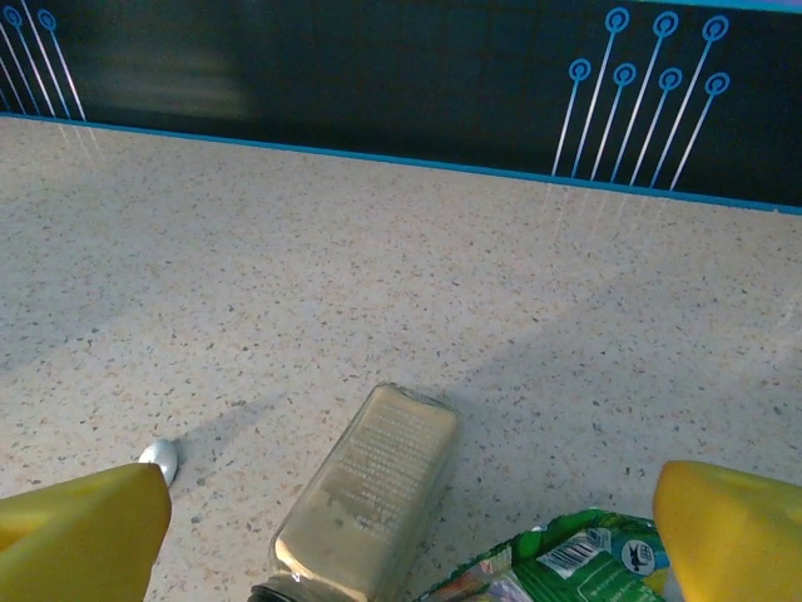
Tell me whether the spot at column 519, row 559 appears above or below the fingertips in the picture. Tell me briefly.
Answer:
In the picture, the spot at column 519, row 559 is below the fingertips.
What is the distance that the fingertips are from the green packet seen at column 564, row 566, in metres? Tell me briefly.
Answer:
Looks like 0.096m.
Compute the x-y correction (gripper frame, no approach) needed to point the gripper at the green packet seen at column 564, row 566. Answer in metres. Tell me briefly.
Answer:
Move the gripper 0.051m right and 0.073m down.
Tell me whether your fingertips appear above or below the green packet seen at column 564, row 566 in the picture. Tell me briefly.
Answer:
In the picture, the fingertips are above the green packet seen at column 564, row 566.
